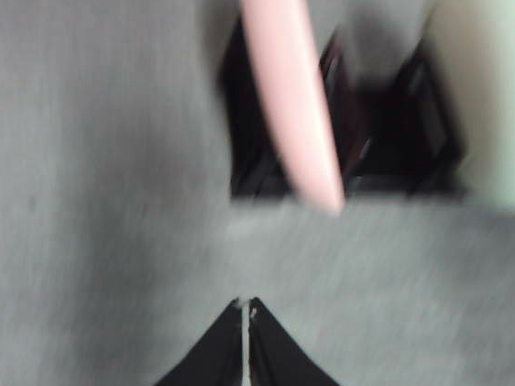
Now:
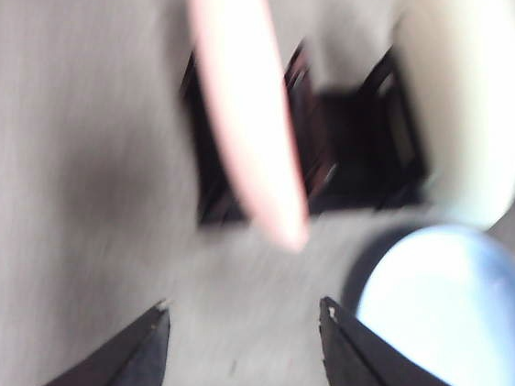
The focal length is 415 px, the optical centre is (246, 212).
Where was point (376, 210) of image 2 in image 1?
[407, 194]
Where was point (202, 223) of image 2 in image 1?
[235, 195]
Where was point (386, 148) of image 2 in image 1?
[415, 133]
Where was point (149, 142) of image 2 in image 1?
[186, 120]
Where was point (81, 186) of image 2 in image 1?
[121, 155]
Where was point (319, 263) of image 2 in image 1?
[350, 241]
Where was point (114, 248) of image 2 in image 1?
[150, 213]
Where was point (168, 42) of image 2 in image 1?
[205, 35]
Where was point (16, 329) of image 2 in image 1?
[56, 281]
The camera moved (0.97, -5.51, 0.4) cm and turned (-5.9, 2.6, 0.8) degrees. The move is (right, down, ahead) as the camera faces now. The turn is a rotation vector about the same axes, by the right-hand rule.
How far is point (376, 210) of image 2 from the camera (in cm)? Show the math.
Match in image 1: (407, 194)
Lens distortion: small
With the camera's turn undone = (407, 194) rotated by (5.9, -2.6, -0.8) degrees = (387, 149)
Shift in y = 149 - 210 = -61 px
Pixels from centre = 149 - 212 = -63 px
Depth = (focal length * move down - pixels from centre * move ahead) / shift = (415 * (-5.51) - (-63) * 0.4) / (-61) = (-2286.65 - (-25.2)) / (-61) = -2261.45 / (-61) = 37.1 cm
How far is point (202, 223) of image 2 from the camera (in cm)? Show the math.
Match in image 1: (235, 195)
Lens distortion: small
With the camera's turn undone = (235, 195) rotated by (5.9, -2.6, -0.8) degrees = (215, 152)
Shift in y = 152 - 223 = -71 px
Pixels from centre = 152 - 212 = -60 px
Depth = (focal length * move down - pixels from centre * move ahead) / shift = (415 * (-5.51) - (-60) * 0.4) / (-71) = (-2286.65 - (-24)) / (-71) = -2262.65 / (-71) = 31.9 cm
